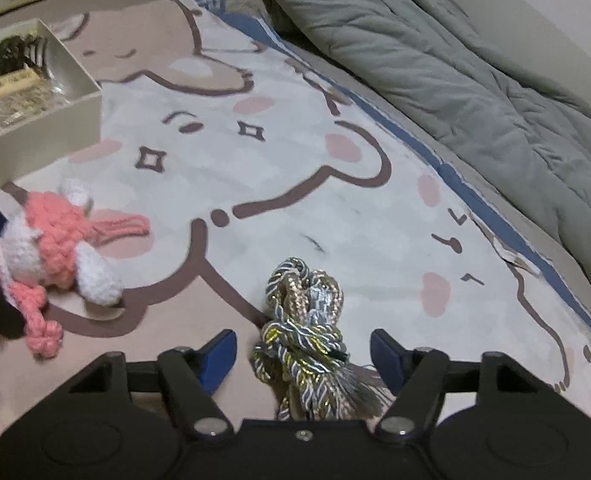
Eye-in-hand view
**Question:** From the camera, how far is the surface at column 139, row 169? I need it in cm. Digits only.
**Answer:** 21.8

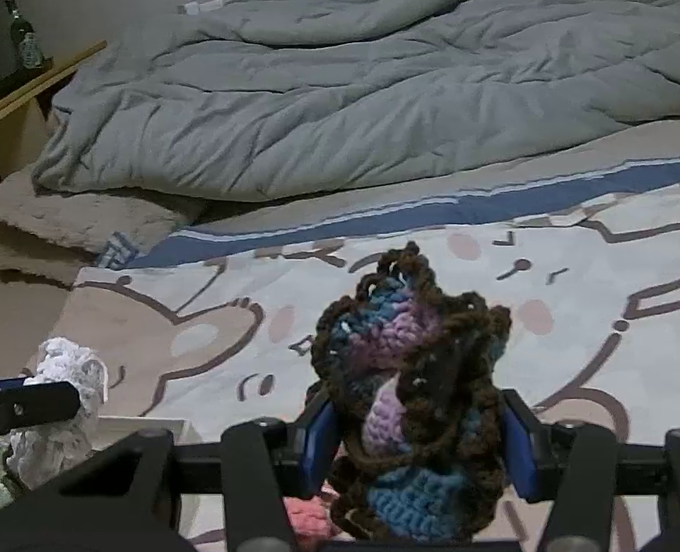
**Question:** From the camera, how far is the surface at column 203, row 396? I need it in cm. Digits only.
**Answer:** 50.4

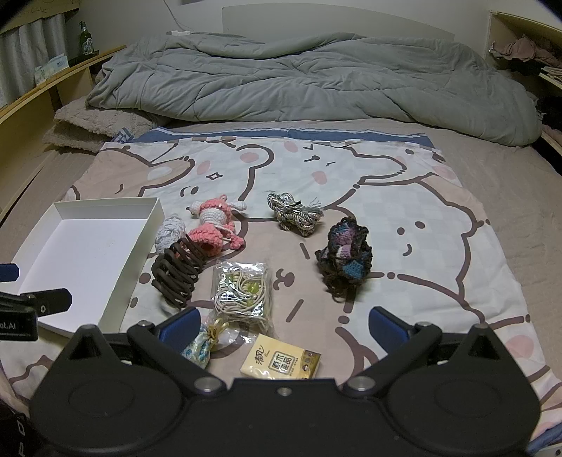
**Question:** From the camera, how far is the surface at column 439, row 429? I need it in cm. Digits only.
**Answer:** 3.6

